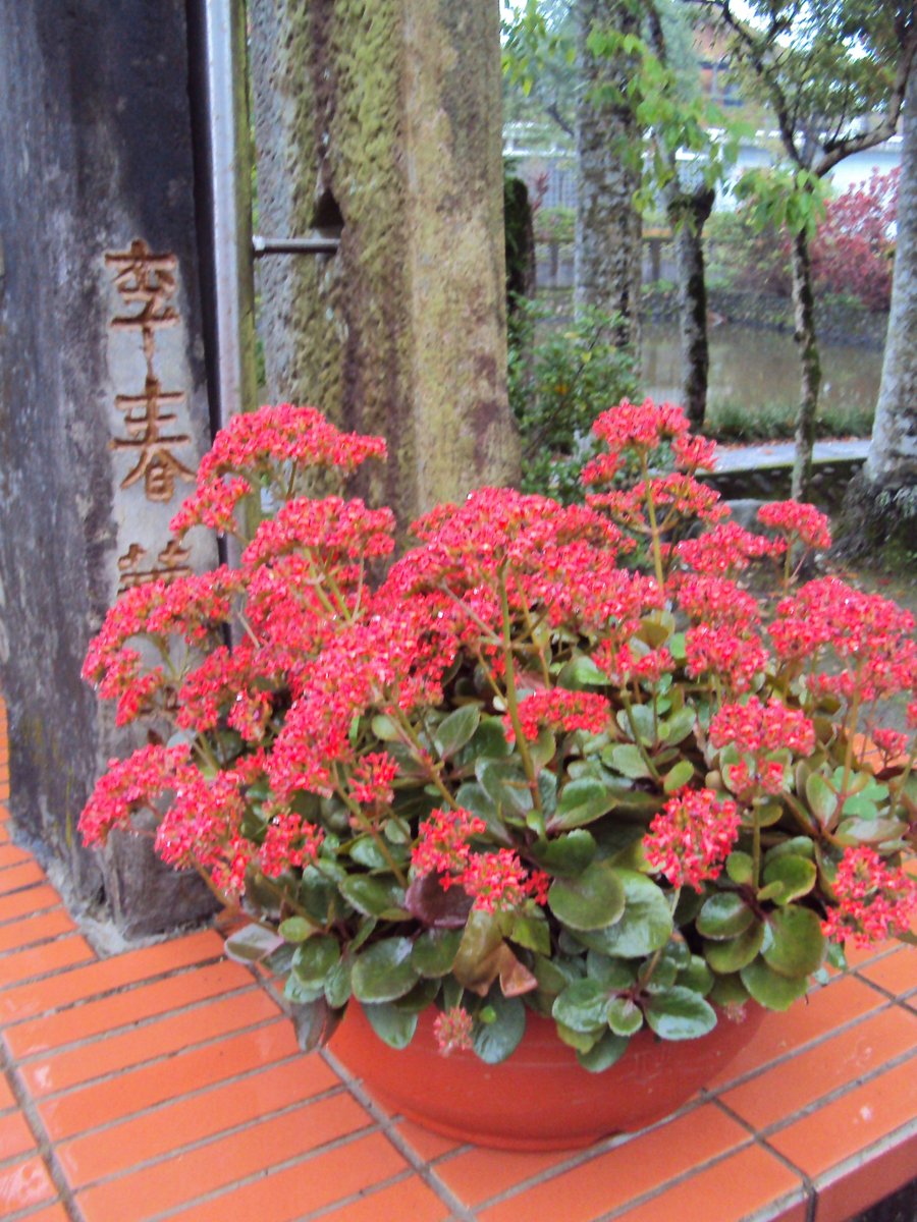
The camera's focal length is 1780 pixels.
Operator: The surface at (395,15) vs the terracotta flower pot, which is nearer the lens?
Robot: terracotta flower pot
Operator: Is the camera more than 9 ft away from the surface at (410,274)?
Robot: no
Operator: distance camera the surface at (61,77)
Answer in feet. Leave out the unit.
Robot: 4.7
